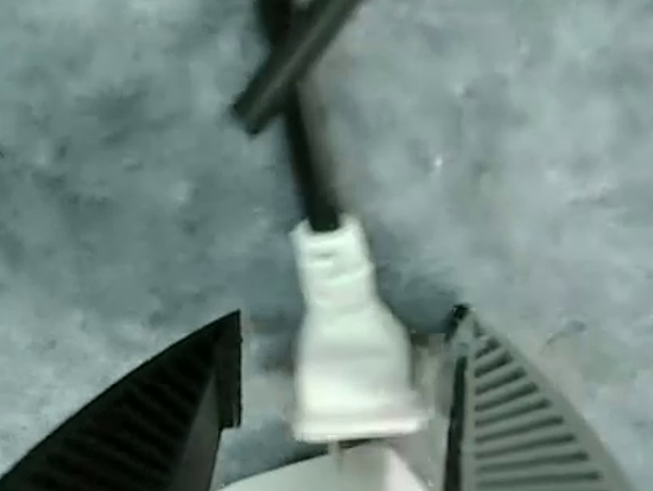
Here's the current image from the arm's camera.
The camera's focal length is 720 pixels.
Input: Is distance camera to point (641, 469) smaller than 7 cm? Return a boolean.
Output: False
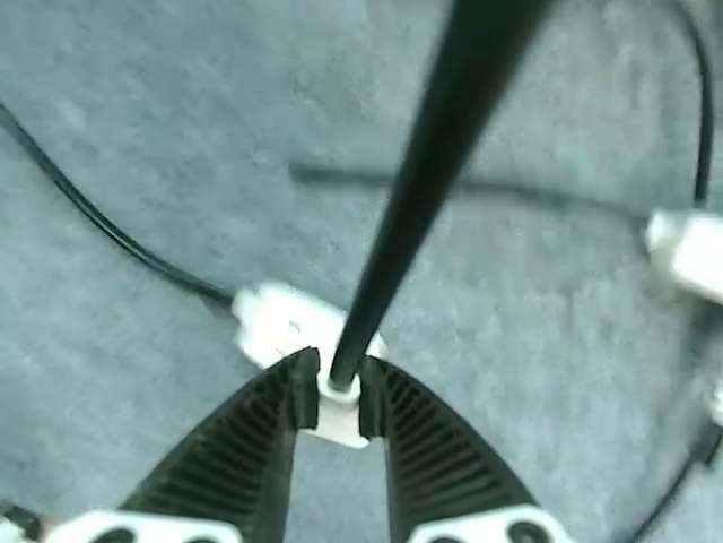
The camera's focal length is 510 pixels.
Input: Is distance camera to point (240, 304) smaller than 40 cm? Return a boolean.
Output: True
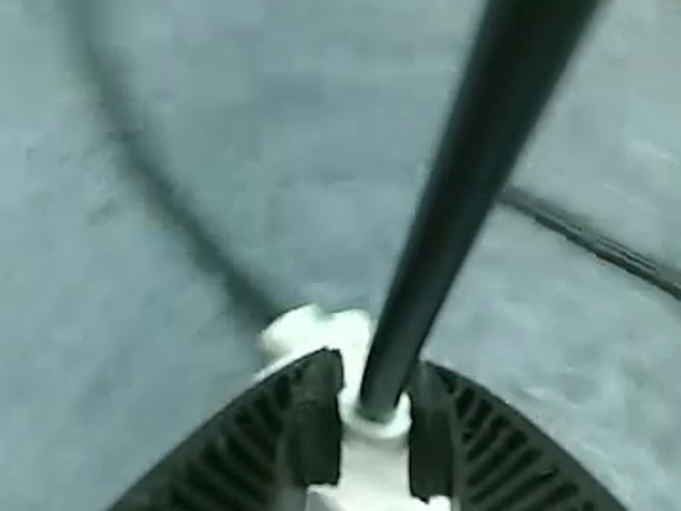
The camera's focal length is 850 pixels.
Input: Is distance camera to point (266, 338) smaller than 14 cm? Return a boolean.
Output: False
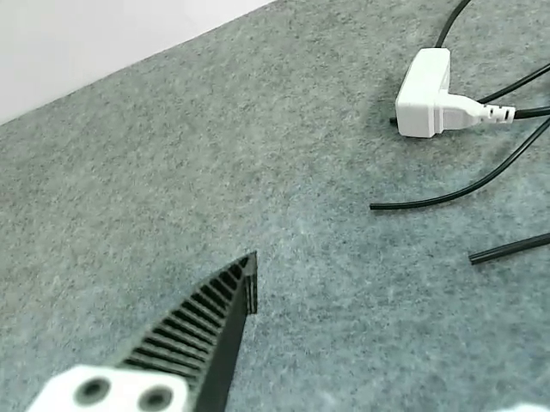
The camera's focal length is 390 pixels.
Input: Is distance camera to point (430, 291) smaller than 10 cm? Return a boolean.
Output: False
